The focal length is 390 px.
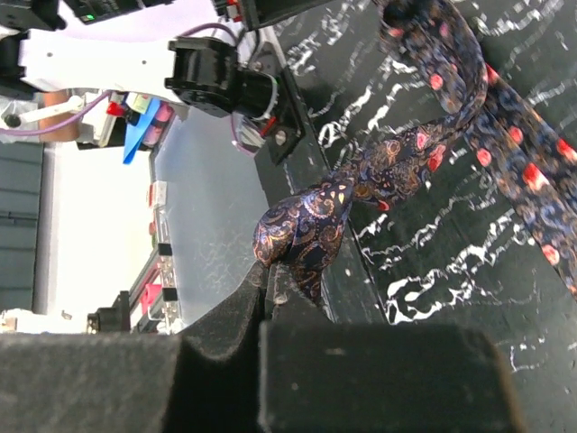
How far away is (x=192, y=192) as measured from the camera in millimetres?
807

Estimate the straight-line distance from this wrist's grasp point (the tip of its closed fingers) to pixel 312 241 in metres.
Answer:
0.019

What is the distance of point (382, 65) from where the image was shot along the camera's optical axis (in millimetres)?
401

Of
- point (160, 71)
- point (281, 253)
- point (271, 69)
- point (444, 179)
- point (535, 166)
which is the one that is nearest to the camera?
point (281, 253)

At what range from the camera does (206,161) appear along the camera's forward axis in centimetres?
76.1

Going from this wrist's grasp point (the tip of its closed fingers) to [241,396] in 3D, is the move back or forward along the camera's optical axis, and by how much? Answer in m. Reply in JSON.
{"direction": "back", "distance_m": 0.096}

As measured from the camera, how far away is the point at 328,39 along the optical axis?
0.478 metres

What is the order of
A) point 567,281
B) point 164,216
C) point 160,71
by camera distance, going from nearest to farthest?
point 567,281 → point 160,71 → point 164,216

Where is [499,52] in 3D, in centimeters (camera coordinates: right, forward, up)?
(16.4, 30.1, 12.7)

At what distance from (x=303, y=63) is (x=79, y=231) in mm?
1937

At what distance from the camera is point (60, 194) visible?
90.14 inches

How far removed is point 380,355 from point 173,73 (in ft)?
1.632

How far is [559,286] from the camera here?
0.828 ft

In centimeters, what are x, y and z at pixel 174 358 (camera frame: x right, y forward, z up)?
(-1.0, 3.4, -1.2)

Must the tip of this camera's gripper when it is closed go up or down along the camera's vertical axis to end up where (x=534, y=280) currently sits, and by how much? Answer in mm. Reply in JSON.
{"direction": "down", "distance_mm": 25}

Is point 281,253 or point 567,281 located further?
point 567,281

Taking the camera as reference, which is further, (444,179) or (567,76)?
(444,179)

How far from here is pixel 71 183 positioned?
7.589 feet

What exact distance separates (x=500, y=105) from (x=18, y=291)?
2288 mm

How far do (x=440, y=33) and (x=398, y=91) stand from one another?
6.1 cm

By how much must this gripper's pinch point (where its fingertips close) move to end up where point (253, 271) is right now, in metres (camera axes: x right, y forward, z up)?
(-0.004, -0.022, 0.001)

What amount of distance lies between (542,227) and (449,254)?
74 millimetres

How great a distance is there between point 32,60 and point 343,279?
18.07 inches

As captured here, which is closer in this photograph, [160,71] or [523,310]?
[523,310]

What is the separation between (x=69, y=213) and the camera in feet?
7.126

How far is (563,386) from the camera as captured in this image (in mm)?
245

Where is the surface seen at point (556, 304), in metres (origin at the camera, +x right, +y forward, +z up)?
(0.176, 0.252, -0.058)
